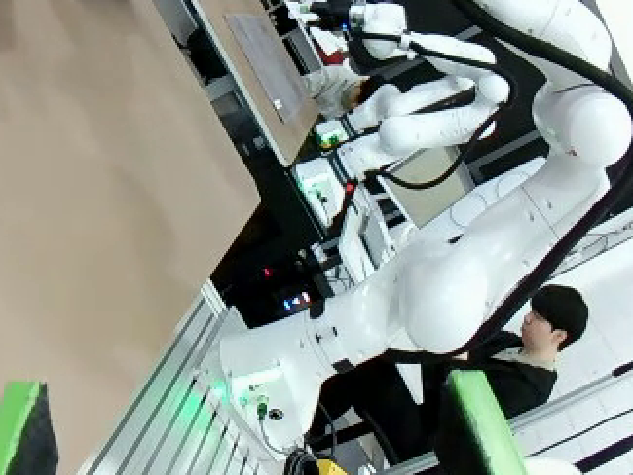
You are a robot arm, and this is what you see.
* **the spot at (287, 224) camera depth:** 207.5 cm.
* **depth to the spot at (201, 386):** 98.6 cm.
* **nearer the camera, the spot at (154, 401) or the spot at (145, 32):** The spot at (154, 401).
